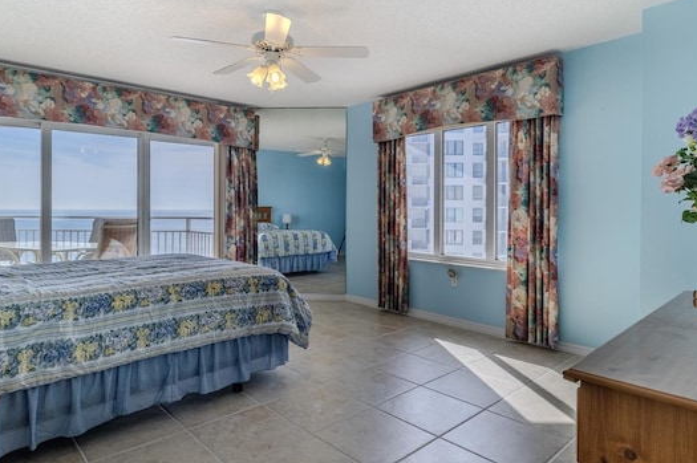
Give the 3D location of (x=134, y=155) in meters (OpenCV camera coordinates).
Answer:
(-2.45, -0.87, 4.83)

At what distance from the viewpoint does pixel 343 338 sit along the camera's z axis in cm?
407

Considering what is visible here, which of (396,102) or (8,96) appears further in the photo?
(396,102)

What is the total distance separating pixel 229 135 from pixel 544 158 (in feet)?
11.8

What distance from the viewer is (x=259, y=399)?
2755 millimetres

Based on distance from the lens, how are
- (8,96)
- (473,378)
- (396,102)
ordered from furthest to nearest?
(396,102)
(8,96)
(473,378)

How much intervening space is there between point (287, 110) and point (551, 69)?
10.9 ft

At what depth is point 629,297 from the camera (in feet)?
11.2

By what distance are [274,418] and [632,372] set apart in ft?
6.48

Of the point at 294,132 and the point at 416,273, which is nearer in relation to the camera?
the point at 416,273

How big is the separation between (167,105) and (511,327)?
4.31 m

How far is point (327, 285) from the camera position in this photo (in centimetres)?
650

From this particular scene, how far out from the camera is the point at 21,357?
6.45 ft

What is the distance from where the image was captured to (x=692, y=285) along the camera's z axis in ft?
8.98

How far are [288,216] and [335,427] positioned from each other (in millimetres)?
6655

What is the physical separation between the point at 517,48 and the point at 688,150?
2383 mm

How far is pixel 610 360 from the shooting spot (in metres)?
1.13

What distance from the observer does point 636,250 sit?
11.1ft

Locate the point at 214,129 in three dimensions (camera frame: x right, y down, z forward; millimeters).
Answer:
(-1644, -1252, 5191)

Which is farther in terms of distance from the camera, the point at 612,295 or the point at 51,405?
the point at 612,295

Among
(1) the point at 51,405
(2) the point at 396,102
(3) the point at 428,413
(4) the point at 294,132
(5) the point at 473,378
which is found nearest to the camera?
(1) the point at 51,405

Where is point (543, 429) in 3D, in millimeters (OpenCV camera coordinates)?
(1071, 1088, 2433)

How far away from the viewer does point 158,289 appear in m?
2.49
